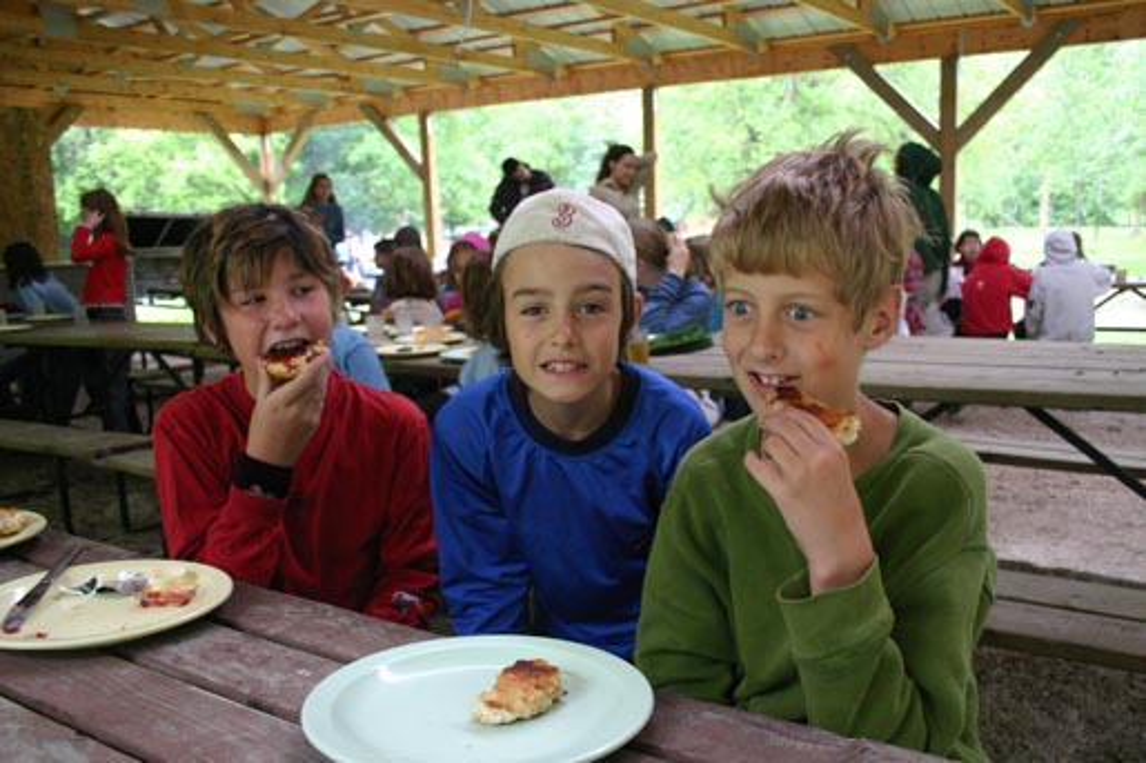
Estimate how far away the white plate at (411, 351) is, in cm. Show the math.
Endpoints: (375, 350), (445, 350)
Actual size: about 33.7 cm
Size in the image = 445 - 375 = 70 px
Focal length: about 930 px
Distance from the camera = focal length * actual size / size in the image = 930 * 33.7 / 70 = 447.7 cm
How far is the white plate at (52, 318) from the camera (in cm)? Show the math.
Endpoints: (23, 318), (74, 318)
Actual size: about 37.2 cm
Size in the image = 74 - 23 = 51 px
Distance from the camera = focal length * actual size / size in the image = 930 * 37.2 / 51 = 678.4 cm
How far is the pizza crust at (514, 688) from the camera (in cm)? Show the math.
Endpoints: (472, 713), (565, 689)
Actual size: about 10.6 cm
Size in the image = sqrt((565 - 472)^2 + (713 - 689)^2) = 96 px
Distance from the camera = focal length * actual size / size in the image = 930 * 10.6 / 96 = 102.7 cm
